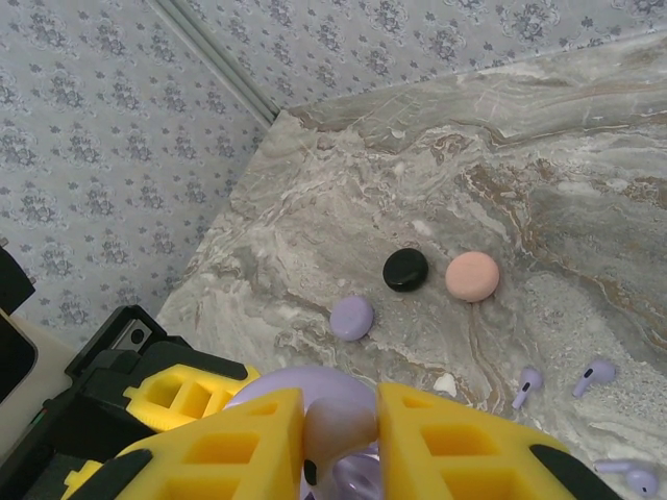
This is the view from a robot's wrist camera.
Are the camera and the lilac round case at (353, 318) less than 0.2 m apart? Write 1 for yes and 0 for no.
0
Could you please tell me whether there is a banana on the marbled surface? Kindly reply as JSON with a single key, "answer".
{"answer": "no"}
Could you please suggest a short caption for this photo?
Yellow gripper above a marbled surface
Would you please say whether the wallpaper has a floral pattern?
Yes, it does.
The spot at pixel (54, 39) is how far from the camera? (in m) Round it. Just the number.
0.60
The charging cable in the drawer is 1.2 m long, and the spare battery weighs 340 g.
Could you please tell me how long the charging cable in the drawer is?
1.2 m
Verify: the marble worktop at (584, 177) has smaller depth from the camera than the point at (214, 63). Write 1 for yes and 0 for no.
1
